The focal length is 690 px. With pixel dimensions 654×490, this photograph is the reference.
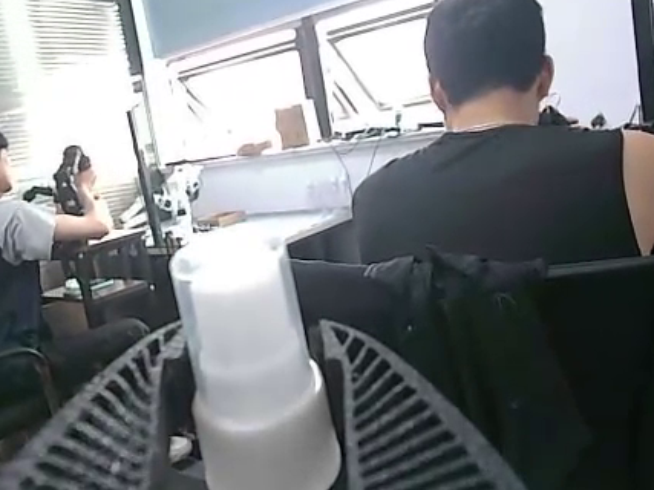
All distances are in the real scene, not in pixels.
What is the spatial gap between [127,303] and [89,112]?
1303mm

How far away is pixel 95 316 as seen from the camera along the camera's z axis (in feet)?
6.889

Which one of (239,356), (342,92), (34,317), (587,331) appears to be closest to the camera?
(239,356)

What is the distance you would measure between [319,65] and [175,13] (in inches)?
32.25

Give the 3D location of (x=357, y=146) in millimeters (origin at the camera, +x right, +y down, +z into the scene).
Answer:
(113, -364, 2543)

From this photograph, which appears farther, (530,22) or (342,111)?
(342,111)

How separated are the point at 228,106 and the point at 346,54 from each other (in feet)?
2.120

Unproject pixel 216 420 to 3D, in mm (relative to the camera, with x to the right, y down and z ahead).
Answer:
(-19, 30, 119)

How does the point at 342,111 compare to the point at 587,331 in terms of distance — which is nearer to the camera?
the point at 587,331

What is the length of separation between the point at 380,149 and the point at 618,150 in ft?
5.687

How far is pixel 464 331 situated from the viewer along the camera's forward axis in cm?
63.6

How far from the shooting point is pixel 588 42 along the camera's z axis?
192.1cm

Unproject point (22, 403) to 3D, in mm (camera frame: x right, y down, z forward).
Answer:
(-805, 418, 1829)

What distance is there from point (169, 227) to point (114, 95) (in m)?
1.070

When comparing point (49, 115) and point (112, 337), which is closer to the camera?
point (112, 337)

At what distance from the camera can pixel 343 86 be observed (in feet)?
8.814

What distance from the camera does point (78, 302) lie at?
2106 mm

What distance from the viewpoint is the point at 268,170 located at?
2816mm

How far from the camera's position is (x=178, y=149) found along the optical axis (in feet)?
10.543

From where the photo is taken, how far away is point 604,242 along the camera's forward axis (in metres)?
0.781

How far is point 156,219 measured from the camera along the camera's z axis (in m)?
2.396

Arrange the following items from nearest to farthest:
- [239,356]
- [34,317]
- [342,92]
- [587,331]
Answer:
[239,356] < [587,331] < [34,317] < [342,92]

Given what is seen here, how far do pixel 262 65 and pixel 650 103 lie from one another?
5.769 ft
